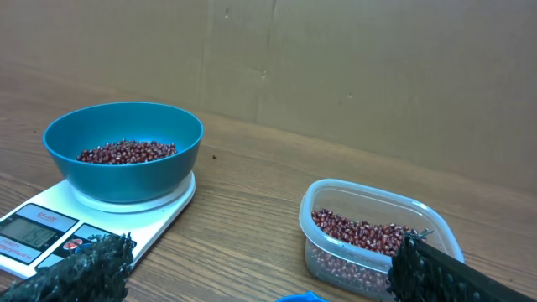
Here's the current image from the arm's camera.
Input: Is the blue bowl near <97, 125> right of the gripper or left of it?
Output: Left
Input: Going 44 centimetres along the direction the fingers point: short of the blue bowl near <97, 125> still? True or false?
Output: False
